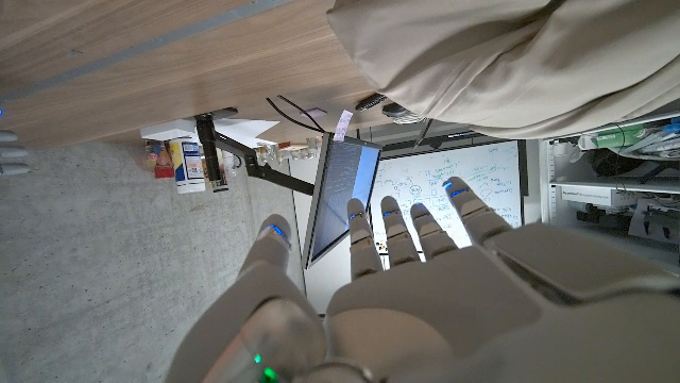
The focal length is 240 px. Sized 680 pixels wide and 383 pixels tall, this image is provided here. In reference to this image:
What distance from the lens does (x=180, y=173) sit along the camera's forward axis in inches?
38.51

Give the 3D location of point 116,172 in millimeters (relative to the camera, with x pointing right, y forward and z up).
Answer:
(-865, 906, 108)

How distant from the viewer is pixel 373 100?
0.776 m

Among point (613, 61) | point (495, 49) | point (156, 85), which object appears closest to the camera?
point (613, 61)

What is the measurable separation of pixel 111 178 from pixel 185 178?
240 millimetres

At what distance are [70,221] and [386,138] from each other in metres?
1.883

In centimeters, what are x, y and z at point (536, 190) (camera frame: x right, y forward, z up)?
(154.7, 186.9, 9.0)

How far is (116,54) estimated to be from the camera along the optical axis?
0.346 meters

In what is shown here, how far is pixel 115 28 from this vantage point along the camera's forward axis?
29.6 centimetres

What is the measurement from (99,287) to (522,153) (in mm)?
2497

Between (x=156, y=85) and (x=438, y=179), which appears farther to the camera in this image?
(x=438, y=179)

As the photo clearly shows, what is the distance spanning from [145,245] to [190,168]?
35.8 cm

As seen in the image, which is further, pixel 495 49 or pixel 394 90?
pixel 394 90

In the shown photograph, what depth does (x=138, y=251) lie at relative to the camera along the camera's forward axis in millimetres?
967

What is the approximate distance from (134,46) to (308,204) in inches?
85.11

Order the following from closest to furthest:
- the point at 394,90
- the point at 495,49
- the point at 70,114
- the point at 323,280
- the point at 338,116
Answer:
the point at 495,49
the point at 394,90
the point at 70,114
the point at 338,116
the point at 323,280

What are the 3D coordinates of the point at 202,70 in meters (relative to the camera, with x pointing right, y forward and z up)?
(-0.249, 0.422, 0.218)

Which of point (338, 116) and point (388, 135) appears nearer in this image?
point (338, 116)

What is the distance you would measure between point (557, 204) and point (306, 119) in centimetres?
205.0

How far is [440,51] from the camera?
218 mm

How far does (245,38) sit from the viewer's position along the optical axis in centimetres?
35.2

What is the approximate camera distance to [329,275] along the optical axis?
255.1 centimetres

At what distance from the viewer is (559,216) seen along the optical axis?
6.025 feet
